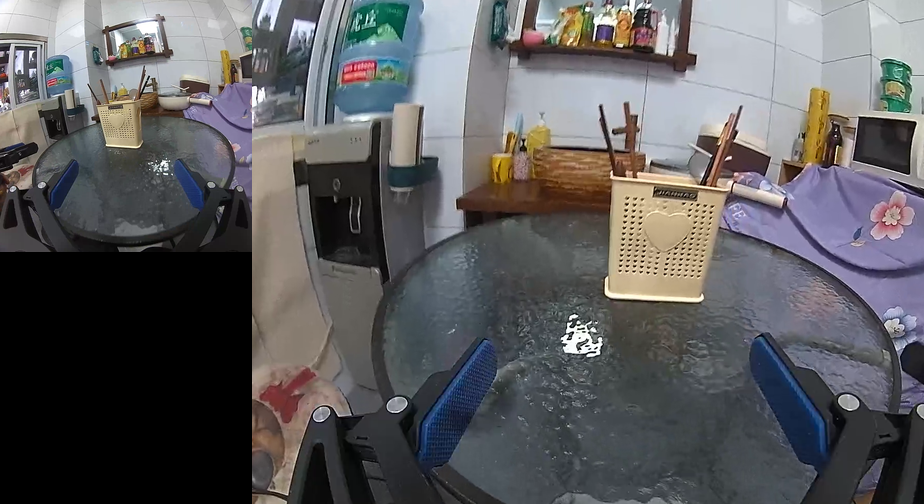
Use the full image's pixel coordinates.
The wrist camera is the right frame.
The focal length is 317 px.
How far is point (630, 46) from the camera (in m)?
1.065
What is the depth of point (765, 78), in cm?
120.8
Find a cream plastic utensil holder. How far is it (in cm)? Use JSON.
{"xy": [663, 243], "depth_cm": 38.0}
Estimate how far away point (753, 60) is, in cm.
117.8
